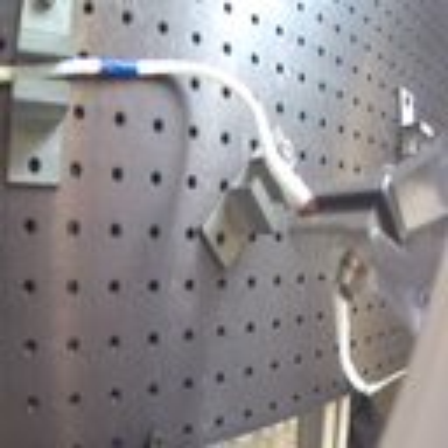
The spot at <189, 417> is 0.0 inches above the table.
